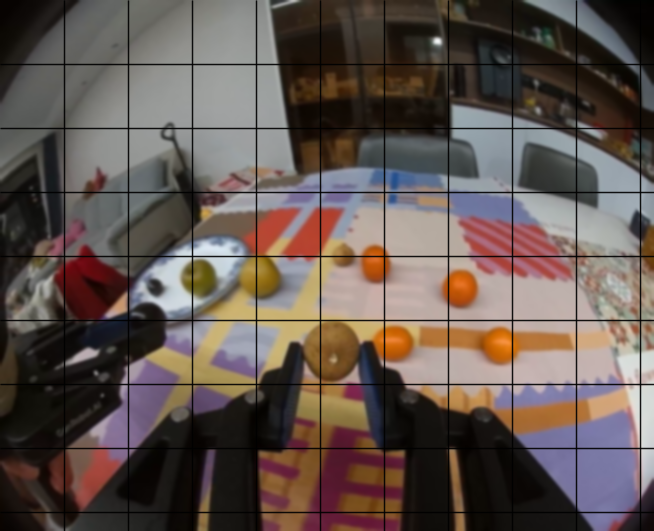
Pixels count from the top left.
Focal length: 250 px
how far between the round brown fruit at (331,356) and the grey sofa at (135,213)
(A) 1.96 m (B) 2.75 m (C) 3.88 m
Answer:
(A)
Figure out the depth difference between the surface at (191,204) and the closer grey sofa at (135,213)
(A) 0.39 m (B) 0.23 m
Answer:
(A)
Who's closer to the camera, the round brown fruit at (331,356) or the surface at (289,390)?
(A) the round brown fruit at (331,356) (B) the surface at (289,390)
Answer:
(B)
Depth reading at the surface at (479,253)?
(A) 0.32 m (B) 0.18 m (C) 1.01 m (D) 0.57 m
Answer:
(A)
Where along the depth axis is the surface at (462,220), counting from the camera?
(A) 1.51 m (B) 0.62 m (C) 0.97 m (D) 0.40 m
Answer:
(D)
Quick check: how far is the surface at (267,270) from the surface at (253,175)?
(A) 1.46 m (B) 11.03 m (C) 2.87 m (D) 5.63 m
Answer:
(A)
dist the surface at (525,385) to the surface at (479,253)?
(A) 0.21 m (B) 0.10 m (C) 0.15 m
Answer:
(A)
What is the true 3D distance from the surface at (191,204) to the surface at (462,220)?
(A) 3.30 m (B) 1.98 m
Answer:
(B)
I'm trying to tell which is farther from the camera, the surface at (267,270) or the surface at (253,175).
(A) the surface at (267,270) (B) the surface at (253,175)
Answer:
(B)
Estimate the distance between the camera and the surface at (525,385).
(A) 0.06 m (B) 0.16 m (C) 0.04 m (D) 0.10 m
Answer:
(B)
